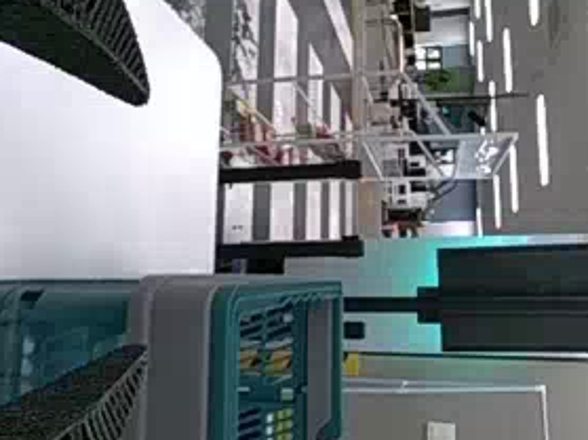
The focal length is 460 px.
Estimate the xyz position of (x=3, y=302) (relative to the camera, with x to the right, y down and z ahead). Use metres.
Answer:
(-0.176, 0.050, 0.292)

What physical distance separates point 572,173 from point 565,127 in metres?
0.618

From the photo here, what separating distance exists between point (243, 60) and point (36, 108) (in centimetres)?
267.6

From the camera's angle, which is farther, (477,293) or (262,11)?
(262,11)

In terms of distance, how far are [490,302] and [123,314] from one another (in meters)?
1.283

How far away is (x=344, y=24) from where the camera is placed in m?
6.265

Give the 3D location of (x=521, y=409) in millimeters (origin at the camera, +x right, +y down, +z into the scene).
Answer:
(1017, 849, 1942)

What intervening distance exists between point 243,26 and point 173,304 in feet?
9.785

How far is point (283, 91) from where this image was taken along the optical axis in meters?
3.734

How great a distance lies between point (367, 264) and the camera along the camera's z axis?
2.312 meters

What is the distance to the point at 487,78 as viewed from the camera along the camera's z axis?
22.741 ft

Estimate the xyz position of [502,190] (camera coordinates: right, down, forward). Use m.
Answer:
(3.156, -0.448, 6.648)

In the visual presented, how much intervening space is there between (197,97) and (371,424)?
6.210 feet

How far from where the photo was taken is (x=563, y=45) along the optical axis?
16.396ft

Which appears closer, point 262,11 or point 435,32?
point 262,11

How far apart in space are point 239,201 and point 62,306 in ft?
8.874

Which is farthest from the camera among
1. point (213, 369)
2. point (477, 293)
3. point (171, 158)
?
point (477, 293)

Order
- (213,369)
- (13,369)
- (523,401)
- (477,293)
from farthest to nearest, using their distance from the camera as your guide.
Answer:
(523,401) > (477,293) > (13,369) > (213,369)

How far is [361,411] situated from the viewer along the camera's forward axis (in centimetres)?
216.0

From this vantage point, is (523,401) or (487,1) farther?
(487,1)

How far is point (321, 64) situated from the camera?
497.7cm

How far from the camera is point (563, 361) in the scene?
196.1 centimetres

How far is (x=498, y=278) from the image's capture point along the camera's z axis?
137.9 cm
